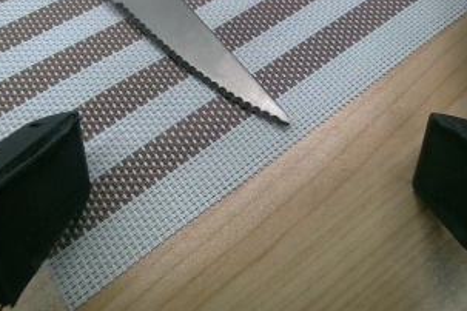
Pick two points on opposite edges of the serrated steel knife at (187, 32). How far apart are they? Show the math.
Real span ≈ 1.8 cm
Opposite edges: (166, 53), (201, 19)
Apparent span = √((201 − 166)² + (53 − 19)²) = 49 px
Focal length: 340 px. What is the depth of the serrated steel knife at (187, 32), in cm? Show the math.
Distance = focal length × real span ÷ apparent span = 340 × 1.8 ÷ 49 = 12.5 cm
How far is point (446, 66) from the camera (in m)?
0.112
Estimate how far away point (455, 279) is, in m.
0.086
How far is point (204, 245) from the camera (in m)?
0.089
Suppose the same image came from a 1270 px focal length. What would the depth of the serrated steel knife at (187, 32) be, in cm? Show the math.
Distance = focal length × real span ÷ apparent span = 1270 × 1.8 ÷ 49 = 46.7 cm
